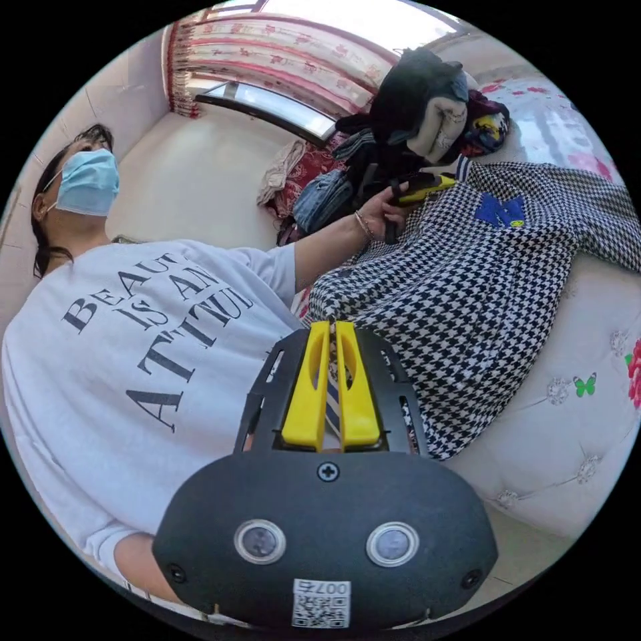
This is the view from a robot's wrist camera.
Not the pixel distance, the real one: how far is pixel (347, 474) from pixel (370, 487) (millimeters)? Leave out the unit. 7
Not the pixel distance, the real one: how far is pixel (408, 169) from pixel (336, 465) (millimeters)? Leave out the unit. 804
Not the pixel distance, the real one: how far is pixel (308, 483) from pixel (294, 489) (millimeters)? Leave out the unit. 4
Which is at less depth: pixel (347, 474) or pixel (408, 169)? pixel (347, 474)
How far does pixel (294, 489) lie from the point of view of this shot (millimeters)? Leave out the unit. 40
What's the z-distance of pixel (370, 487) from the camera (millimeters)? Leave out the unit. 39
